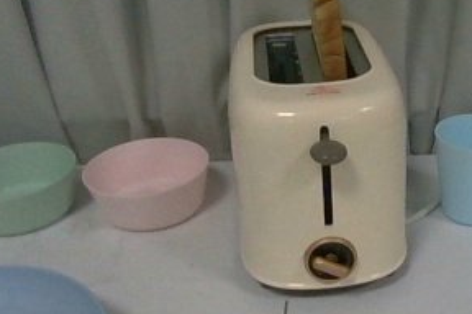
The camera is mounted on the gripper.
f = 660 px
<question>Before I do anything, I need to know how wide the pink bowl at pixel (148, 180) is. Give it in mm.</question>
<answer>110</answer>
<question>camera to the pink bowl at pixel (148, 180) distance pls
Give it in mm.</question>
<answer>664</answer>
